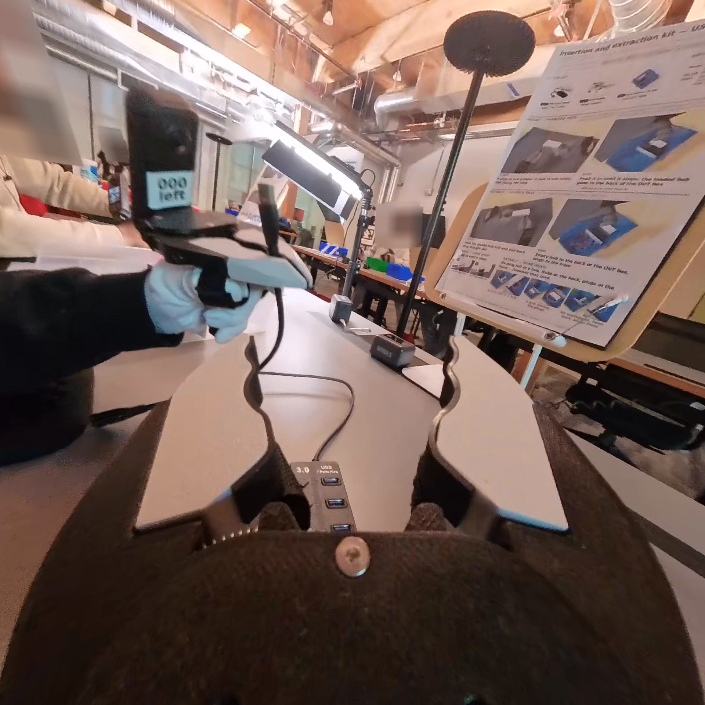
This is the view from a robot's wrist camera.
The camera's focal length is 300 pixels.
Along the camera's viewing axis, the long black seven-port USB hub at (330,496) is 9.5 in out.
Depth comparison of the grey tabletop at (386,441) and the surface at (385,20): the farther is the surface at (385,20).
Along the camera's viewing axis, the tilted wooden stand at (653,305) is 14.0 in out.
Of the two, the surface at (384,90) and the surface at (609,141), the farther is the surface at (384,90).
